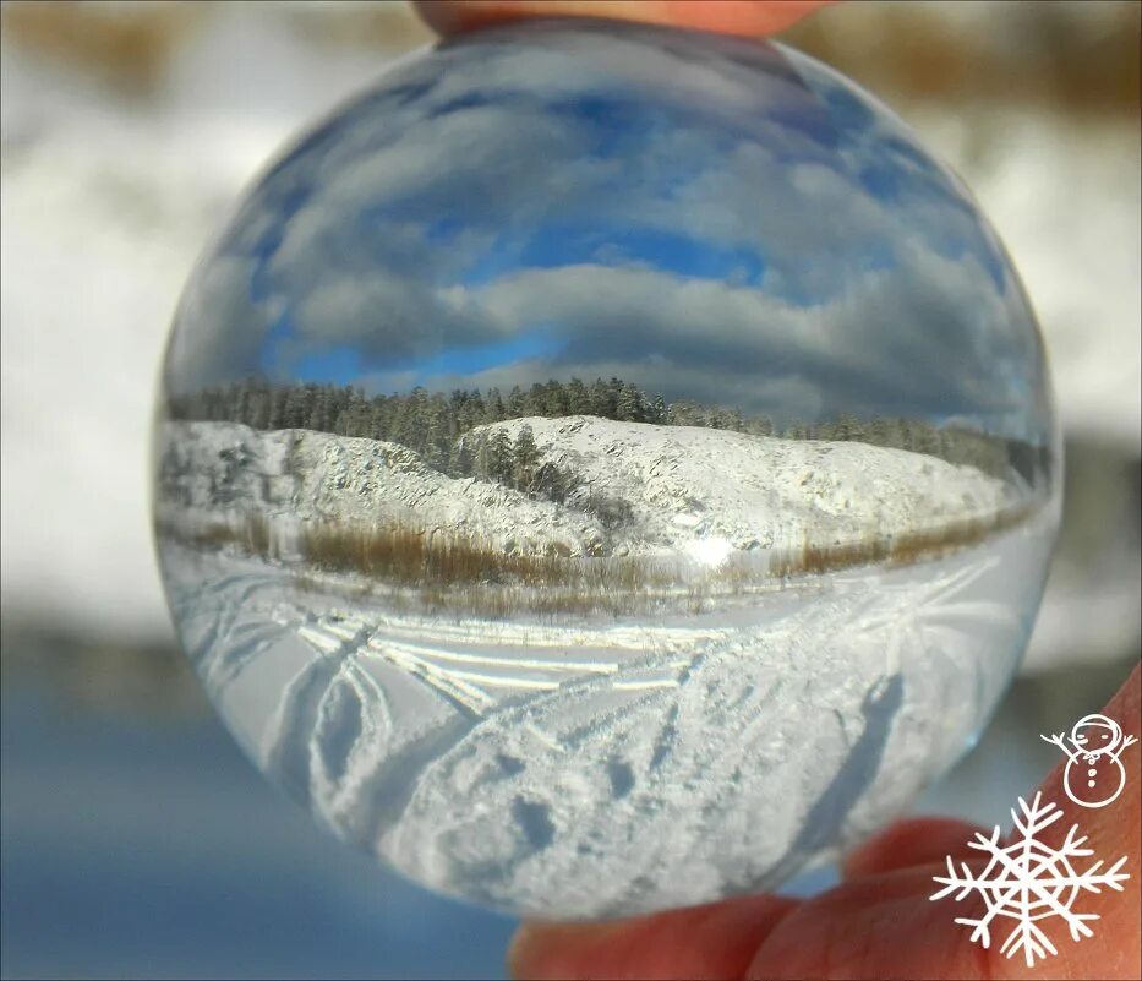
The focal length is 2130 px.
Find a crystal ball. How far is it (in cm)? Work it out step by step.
Location: (607, 467)
Endpoints: (173, 601), (1036, 332)
Span in pixels = sqrt((1036 - 173)**2 + (601 - 332)**2) = 904 px
Physical span ~ 6.0 cm
Distance = focal length * physical span / span in pixels = 2130 * 6.0 / 904 = 14.1 cm
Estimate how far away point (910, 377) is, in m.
0.141
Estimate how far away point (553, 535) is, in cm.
13.4
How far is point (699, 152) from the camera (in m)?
0.142
